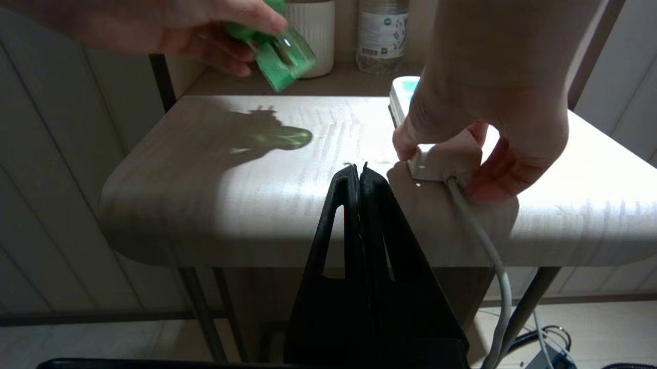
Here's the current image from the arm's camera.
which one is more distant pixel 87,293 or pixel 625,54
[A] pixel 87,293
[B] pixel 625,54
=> A
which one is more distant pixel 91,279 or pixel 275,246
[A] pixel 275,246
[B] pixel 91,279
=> B
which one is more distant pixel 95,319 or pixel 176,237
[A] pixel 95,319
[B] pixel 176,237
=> A
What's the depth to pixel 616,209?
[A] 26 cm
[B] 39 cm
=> A
